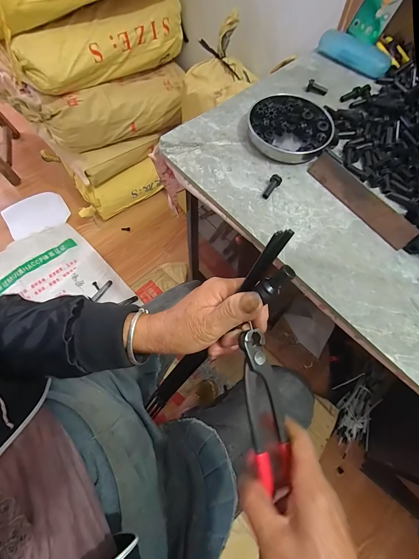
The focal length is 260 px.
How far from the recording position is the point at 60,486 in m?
0.21

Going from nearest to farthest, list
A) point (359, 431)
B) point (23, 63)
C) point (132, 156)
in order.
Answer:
point (23, 63), point (359, 431), point (132, 156)

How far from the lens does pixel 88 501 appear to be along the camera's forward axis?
0.726 feet

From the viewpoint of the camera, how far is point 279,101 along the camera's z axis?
465 millimetres

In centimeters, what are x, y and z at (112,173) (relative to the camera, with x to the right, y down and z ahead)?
(-41.7, -45.7, 112.6)

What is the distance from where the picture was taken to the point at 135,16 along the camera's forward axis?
89.8 centimetres

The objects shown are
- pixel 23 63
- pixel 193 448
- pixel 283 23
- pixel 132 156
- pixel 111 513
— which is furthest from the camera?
pixel 283 23

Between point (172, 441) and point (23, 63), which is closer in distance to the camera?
point (172, 441)

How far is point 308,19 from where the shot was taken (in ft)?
4.43

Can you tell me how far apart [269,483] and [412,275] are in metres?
0.33

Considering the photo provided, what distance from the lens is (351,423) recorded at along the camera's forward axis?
95.2 centimetres

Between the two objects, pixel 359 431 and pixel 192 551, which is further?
pixel 359 431

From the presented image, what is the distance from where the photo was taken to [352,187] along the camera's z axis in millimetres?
403

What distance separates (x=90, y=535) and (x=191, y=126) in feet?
1.77

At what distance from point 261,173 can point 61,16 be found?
89.7 centimetres

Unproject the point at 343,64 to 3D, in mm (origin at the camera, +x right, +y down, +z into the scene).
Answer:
(285, -456, 557)

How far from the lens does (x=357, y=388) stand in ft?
3.37

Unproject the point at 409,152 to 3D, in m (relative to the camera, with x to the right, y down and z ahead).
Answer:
(0.343, -0.217, 0.449)

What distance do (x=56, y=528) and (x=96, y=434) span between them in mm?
119

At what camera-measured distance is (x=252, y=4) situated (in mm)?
1316

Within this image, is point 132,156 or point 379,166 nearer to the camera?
point 379,166

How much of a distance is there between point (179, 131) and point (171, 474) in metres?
0.56

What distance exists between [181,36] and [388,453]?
1.69 m
